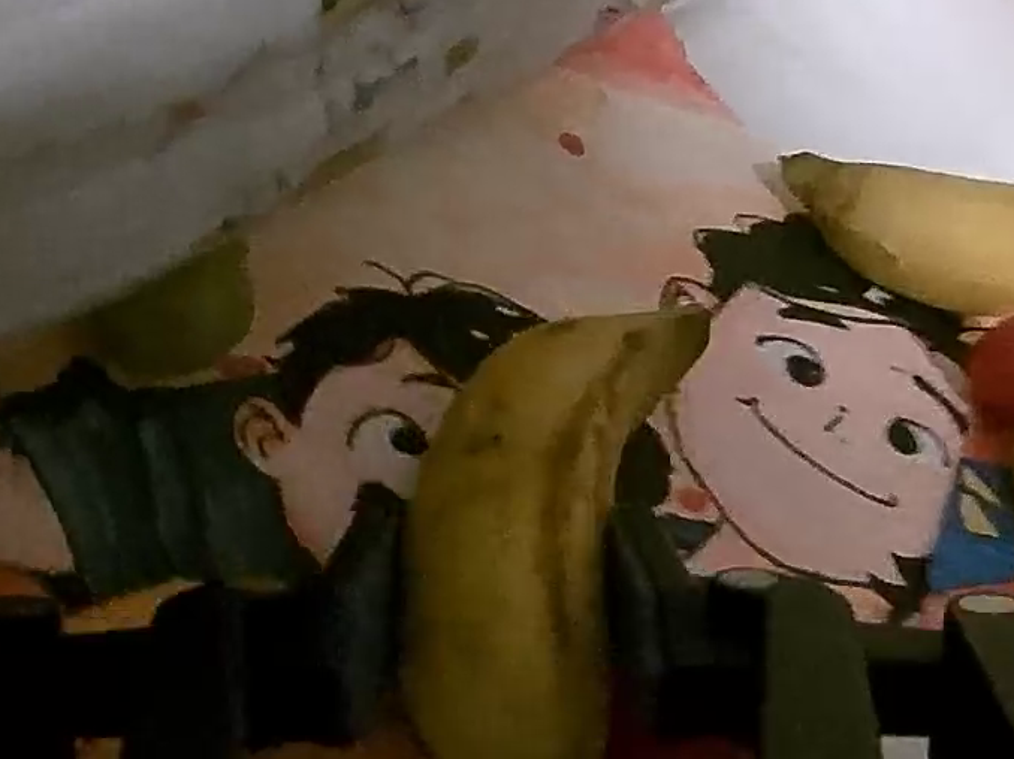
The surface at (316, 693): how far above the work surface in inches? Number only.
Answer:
2.1
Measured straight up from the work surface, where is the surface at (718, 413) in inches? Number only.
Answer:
0.0
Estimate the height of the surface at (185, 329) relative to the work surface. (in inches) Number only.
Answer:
0.6
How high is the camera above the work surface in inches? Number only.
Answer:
5.9
